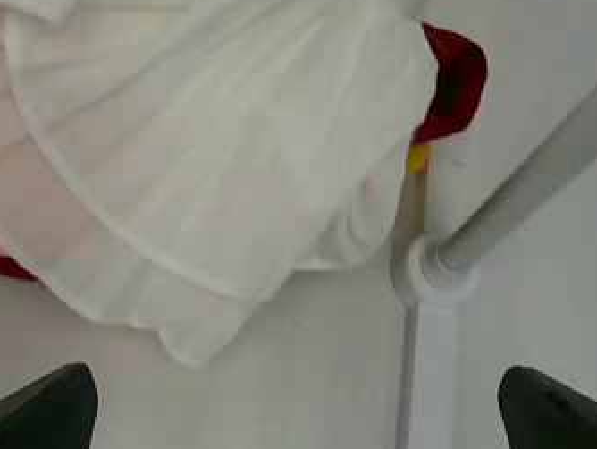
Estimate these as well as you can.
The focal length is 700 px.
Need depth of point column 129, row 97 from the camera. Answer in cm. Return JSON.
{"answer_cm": 36.8}

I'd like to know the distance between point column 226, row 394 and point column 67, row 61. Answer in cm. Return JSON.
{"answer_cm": 22.1}

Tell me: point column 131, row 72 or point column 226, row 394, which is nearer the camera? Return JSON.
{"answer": "point column 131, row 72"}

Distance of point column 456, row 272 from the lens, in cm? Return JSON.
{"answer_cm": 46.4}

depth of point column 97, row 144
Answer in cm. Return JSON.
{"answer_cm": 37.1}

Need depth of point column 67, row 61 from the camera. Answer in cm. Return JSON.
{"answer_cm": 35.8}

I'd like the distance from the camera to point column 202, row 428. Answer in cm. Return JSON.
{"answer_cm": 43.5}

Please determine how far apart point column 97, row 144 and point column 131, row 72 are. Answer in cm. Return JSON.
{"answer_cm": 4.1}

